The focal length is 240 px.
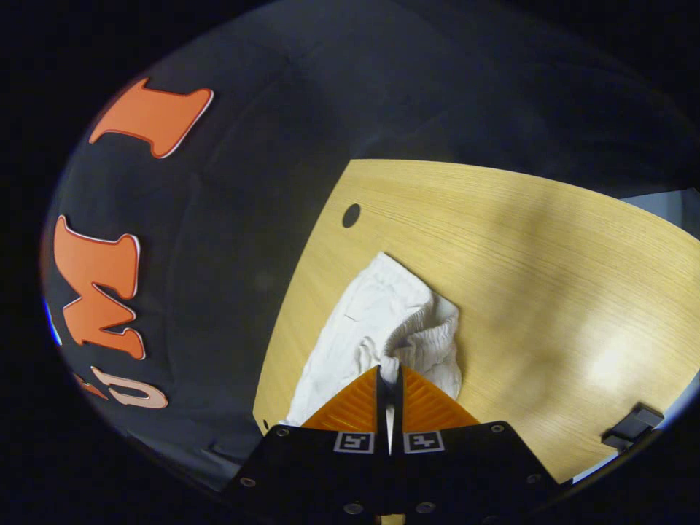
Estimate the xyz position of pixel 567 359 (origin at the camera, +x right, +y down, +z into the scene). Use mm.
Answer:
(189, 100, 121)

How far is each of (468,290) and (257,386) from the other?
2.641 feet

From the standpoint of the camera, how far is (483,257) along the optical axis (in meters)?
0.228

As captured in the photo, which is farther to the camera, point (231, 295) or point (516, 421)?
point (231, 295)

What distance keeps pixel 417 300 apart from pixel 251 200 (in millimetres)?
395

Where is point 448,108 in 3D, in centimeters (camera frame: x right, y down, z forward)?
(22.7, -45.1, 43.2)

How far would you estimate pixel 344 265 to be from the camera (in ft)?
1.440

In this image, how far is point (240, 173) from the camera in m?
0.403

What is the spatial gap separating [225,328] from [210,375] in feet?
0.709

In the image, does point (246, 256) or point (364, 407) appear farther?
point (246, 256)

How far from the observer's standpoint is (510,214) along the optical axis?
212 millimetres

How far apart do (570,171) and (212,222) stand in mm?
1069

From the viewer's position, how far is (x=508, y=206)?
21.6 cm

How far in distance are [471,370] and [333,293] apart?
0.296m

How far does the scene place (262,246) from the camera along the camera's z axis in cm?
51.6

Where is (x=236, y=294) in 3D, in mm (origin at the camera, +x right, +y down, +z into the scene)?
(-280, 86, 520)

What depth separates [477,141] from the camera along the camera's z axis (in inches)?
19.50

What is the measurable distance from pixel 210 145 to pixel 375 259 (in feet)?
1.302

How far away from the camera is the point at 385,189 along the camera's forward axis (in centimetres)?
41.0

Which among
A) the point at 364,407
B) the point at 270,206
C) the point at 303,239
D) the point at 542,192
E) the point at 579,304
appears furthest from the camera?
the point at 303,239

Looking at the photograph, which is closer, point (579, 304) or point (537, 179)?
point (579, 304)

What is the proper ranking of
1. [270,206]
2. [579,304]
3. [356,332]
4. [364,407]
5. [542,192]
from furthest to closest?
[270,206]
[356,332]
[542,192]
[579,304]
[364,407]

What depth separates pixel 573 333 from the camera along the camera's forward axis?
0.413 feet
